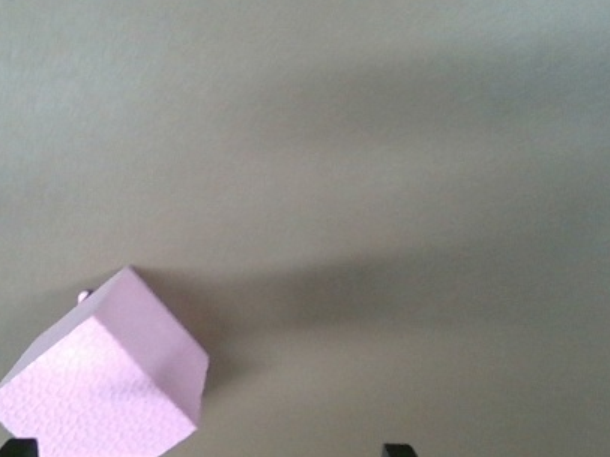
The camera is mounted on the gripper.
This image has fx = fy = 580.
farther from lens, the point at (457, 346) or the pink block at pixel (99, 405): The point at (457, 346).
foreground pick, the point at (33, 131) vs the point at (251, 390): The point at (33, 131).
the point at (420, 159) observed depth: 261 mm.
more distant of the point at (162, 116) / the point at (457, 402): The point at (457, 402).
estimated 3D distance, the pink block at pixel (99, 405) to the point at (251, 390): 88 mm.
